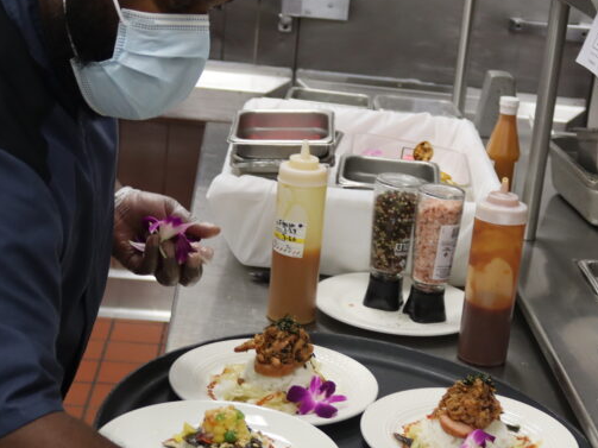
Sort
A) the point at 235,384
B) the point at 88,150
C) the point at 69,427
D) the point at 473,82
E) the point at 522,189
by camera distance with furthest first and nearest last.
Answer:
the point at 473,82
the point at 522,189
the point at 235,384
the point at 88,150
the point at 69,427

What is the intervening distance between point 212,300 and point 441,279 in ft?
1.59

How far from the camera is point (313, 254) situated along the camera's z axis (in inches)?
82.7

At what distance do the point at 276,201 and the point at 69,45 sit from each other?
0.83 metres

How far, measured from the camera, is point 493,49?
4.75 m

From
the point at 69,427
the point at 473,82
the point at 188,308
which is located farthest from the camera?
the point at 473,82

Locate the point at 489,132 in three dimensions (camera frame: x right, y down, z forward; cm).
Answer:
(60, -29, 343)

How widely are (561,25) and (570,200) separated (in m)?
0.61

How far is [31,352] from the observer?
1.20 m

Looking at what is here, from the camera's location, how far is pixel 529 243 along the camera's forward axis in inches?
102

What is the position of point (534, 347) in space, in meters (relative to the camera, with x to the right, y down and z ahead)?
(0.47, 0.24, 2.13)

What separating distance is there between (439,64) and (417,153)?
2107 mm

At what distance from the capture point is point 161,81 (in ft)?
4.78

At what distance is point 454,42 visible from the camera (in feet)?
15.5

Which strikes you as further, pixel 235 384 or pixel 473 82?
pixel 473 82

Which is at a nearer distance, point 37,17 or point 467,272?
point 37,17

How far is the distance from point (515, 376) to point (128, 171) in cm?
299

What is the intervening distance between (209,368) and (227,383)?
54mm

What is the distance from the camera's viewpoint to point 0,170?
1.23m

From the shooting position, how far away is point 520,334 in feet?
7.20

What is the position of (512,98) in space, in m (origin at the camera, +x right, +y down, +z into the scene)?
(0.54, -0.32, 2.73)

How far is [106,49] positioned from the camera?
4.59 ft

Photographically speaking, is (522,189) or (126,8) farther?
(522,189)
